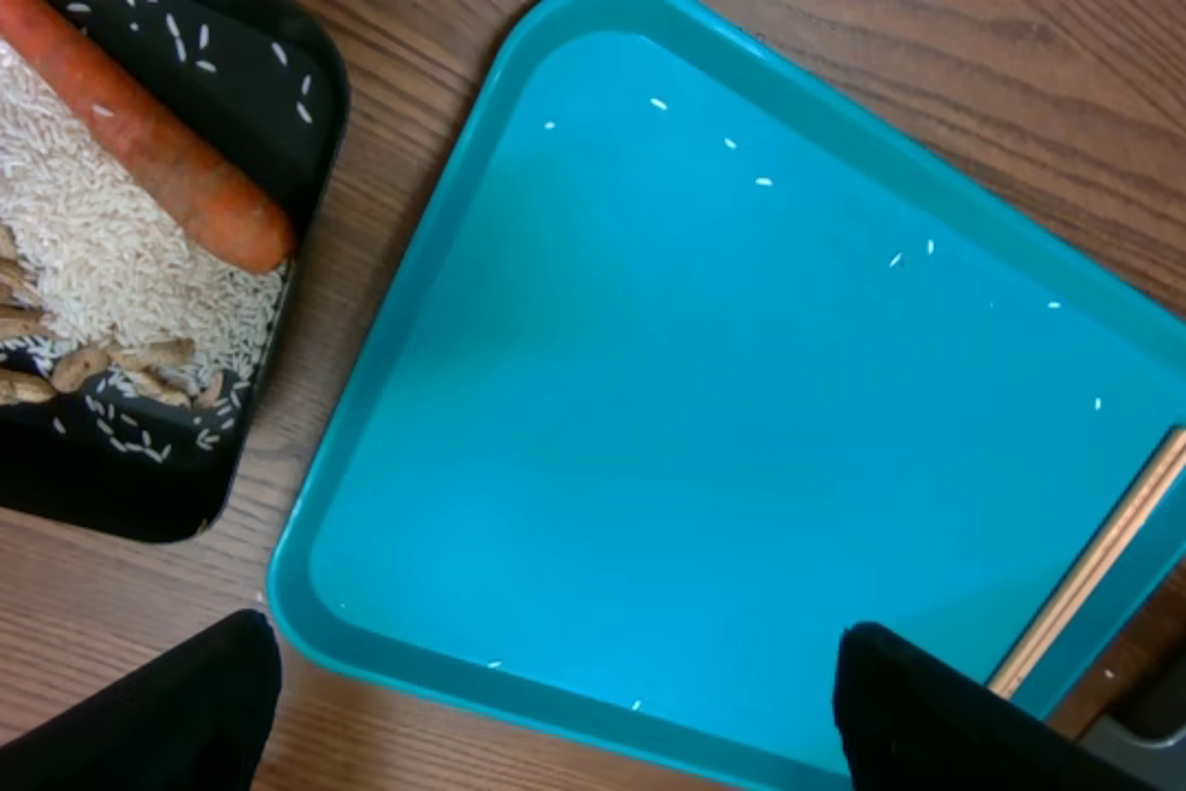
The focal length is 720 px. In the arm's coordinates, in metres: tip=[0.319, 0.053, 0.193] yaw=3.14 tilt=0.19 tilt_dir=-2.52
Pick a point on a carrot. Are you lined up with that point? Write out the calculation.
Carrot: pixel (222, 209)
Spot straight below the gripper: (478, 313)
Offset right in the image ≈ -0.081 m
Offset up in the image ≈ 0.044 m
Image right, in the arm's axes = (cos(yaw), sin(yaw)) = (cos(3.14), sin(3.14)) = (-1.000, 0.002)
Image up, in the arm's axes = (-sin(yaw), cos(yaw)) = (-0.002, -1.000)
Move = offset right × image right + offset up × image up = -0.081 × (-1.000, 0.002) + 0.044 × (-0.002, -1.000) = (0.081, -0.044) m
Goal = tip + move = (0.319, 0.053) + (0.081, -0.044) = (0.400, 0.009) m
Length of the move = √(0.081² + (-0.044)²) = 0.092 m
Lined up (within 0.02 m)? 0.092 ≥ 0.02, so no
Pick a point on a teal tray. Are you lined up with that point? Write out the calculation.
Teal tray: pixel (761, 405)
Spot straight below the gripper: (478, 313)
Offset right in the image ≈ 0.123 m
Offset up in the image ≈ -0.044 m
Image right, in the arm's axes = (cos(yaw), sin(yaw)) = (cos(3.14), sin(3.14)) = (-1.000, 0.002)
Image up, in the arm's axes = (-sin(yaw), cos(yaw)) = (-0.002, -1.000)
Move = offset right × image right + offset up × image up = 0.123 × (-1.000, 0.002) + (-0.044) × (-0.002, -1.000) = (-0.123, 0.044) m
Goal = tip + move = (0.319, 0.053) + (-0.123, 0.044) = (0.196, 0.097) m
Length of the move = √((-0.123)² + 0.044²) = 0.131 m
Lined up (within 0.02 m)? 0.131 ≥ 0.02, so no
